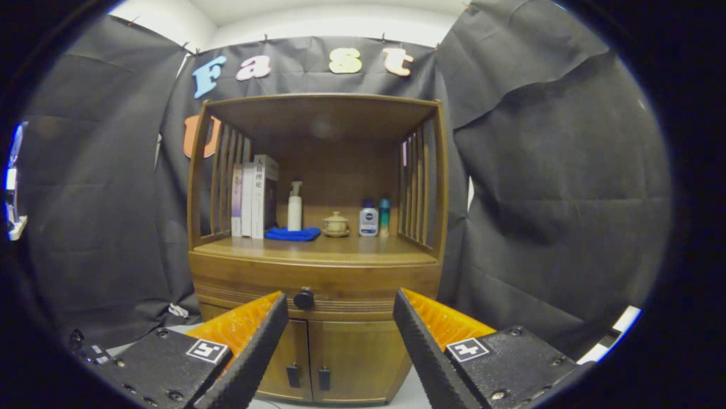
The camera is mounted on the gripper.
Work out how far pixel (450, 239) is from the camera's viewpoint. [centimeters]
105.2 cm
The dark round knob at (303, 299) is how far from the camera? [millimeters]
366 mm
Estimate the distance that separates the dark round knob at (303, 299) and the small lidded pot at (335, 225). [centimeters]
34.2 cm
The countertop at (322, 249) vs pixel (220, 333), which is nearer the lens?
pixel (220, 333)
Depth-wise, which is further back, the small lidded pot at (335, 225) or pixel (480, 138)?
pixel (480, 138)
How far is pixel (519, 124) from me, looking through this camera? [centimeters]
61.4 cm
